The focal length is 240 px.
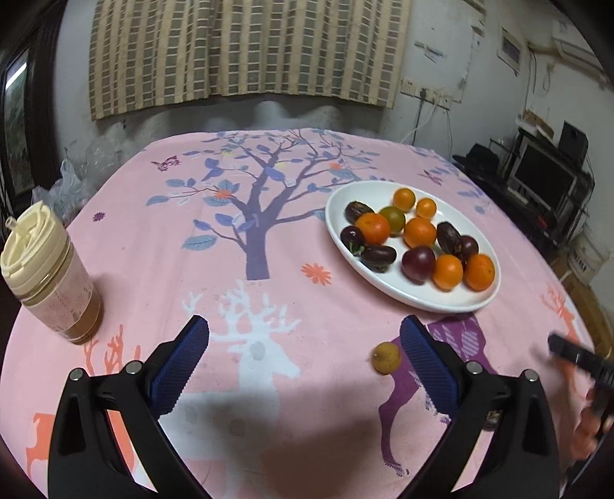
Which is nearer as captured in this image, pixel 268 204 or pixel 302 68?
pixel 268 204

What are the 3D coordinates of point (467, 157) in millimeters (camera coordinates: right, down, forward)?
(907, -528, 999)

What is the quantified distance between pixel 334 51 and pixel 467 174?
0.964 metres

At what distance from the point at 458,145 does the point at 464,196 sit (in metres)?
0.999

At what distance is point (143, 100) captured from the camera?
0.698 metres

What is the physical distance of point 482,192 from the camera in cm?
46.1

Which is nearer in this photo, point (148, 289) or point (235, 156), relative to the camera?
point (148, 289)

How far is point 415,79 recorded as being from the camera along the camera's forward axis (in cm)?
84.8

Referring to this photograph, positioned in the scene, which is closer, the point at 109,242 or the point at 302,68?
the point at 109,242

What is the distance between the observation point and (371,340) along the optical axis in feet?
0.635

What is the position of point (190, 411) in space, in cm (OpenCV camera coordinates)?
(-8.4, 11.8, 13.1)

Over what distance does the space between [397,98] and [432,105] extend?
0.220 metres

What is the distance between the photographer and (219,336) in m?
0.183

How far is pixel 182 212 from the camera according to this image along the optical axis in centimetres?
30.0

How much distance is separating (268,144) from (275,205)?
26.0 centimetres

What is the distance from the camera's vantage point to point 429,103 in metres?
0.933

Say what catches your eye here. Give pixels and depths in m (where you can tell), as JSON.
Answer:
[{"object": "pink tree-and-deer printed tablecloth", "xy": [238, 299], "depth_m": 0.213}, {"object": "lidded cream-topped drink cup", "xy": [48, 268]}, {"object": "wide white ceramic plate", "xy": [413, 299], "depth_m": 0.190}, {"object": "small yellow-brown round fruit", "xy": [387, 357], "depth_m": 0.166}]

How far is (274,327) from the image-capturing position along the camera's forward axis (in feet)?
0.646
